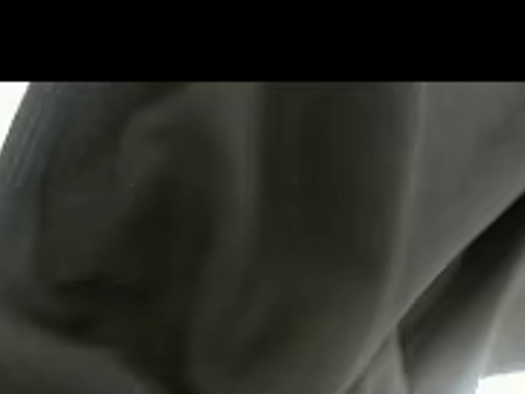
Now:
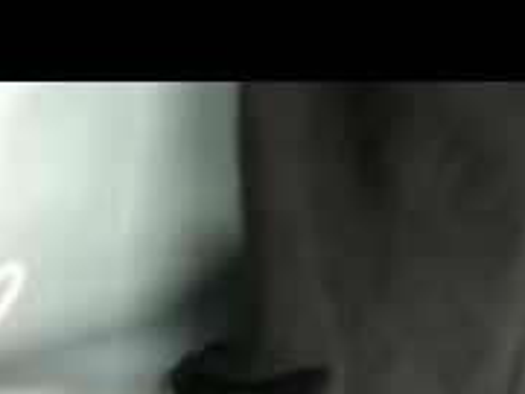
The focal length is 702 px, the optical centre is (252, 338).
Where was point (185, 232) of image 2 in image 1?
out of view
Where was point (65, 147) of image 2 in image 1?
out of view
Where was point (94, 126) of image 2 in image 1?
out of view
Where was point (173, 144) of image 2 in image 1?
out of view
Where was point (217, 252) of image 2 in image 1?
out of view
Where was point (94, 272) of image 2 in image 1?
out of view
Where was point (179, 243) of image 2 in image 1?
out of view
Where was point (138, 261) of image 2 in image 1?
out of view
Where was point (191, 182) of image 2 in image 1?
out of view
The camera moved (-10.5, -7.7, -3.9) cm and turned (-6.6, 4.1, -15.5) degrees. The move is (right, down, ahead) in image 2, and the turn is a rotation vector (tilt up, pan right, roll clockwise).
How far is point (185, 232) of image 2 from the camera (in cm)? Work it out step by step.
Match in image 1: out of view, so can't triangulate
Estimated depth ≈ 14.2 cm
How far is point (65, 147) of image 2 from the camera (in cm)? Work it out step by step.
Match in image 1: out of view, so can't triangulate
Estimated depth ≈ 11.7 cm
